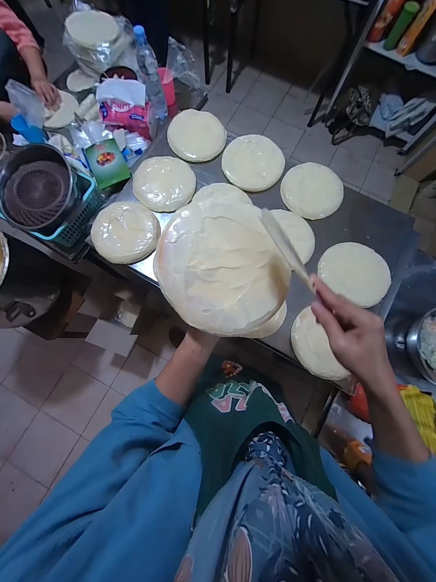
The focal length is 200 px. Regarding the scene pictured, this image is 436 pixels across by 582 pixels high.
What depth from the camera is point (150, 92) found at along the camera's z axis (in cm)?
72.4

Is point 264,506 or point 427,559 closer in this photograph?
point 264,506

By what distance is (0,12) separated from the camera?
72.8 centimetres

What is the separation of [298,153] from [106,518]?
212.4 centimetres

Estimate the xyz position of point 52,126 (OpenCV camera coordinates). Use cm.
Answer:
(-64.3, -64.2, 79.7)

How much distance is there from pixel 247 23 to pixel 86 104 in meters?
1.97

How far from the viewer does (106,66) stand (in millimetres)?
791

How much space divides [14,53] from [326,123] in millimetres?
1927

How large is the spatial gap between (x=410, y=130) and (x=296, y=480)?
237.9 centimetres

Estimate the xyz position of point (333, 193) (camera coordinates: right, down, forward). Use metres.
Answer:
(0.379, -0.321, 0.673)

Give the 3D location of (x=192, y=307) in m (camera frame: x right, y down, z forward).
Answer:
(-0.034, 0.022, 0.274)

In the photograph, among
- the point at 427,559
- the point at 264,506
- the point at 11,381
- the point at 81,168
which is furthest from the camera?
the point at 11,381

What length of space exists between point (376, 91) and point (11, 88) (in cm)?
235.9

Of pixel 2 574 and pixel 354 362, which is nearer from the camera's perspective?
pixel 2 574

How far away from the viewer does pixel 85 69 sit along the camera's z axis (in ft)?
2.80

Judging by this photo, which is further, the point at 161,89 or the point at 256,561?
the point at 161,89

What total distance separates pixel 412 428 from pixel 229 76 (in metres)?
2.31

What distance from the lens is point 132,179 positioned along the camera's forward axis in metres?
0.66

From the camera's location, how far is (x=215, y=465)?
0.21m

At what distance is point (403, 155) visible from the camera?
1620 millimetres

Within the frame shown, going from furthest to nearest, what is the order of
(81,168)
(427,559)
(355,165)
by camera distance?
(355,165) > (81,168) > (427,559)

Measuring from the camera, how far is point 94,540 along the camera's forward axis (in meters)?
0.15

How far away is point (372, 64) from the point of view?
1590mm
